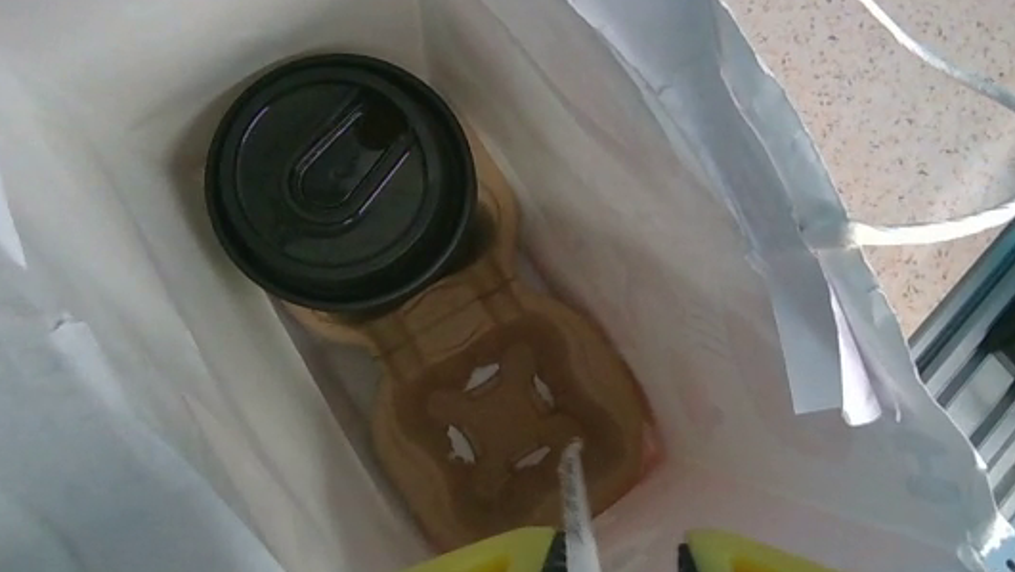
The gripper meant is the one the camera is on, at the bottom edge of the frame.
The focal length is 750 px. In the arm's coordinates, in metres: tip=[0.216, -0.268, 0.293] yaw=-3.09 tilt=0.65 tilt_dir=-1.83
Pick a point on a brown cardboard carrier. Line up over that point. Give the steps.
Brown cardboard carrier: pixel (503, 408)
Spot straight below the gripper: (494, 445)
Gap right in the image ≈ 0.004 m
Gap up in the image ≈ 0.017 m
Image right, in the arm's axes = (cos(yaw), sin(yaw)) = (cos(-3.09), sin(-3.09)) = (-0.999, -0.052)
Image up, in the arm's axes = (-sin(yaw), cos(yaw)) = (0.052, -0.999)
Move = gap right × image right + gap up × image up = 0.004 × (-0.999, -0.052) + 0.017 × (0.052, -0.999) = (-0.003, -0.017) m
Goal = tip + move = (0.216, -0.268) + (-0.003, -0.017) = (0.213, -0.285) m
Length of the move = √((-0.003)² + (-0.017)²) = 0.017 m
Lined up before moving (within 0.02 m)? 0.017 < 0.02, so yes
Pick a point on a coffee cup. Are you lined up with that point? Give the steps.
Coffee cup: pixel (337, 176)
Spot straight below the gripper: (494, 445)
Gap right in the image ≈ -0.060 m
Gap up in the image ≈ 0.092 m
Image right, in the arm's axes = (cos(yaw), sin(yaw)) = (cos(-3.09), sin(-3.09)) = (-0.999, -0.052)
Image up, in the arm's axes = (-sin(yaw), cos(yaw)) = (0.052, -0.999)
Move = gap right × image right + gap up × image up = -0.060 × (-0.999, -0.052) + 0.092 × (0.052, -0.999) = (0.065, -0.089) m
Goal = tip + move = (0.216, -0.268) + (0.065, -0.089) = (0.281, -0.357) m
Length of the move = √(0.065² + (-0.089)²) = 0.110 m
Lined up (within 0.02 m)? 0.110 ≥ 0.02, so no
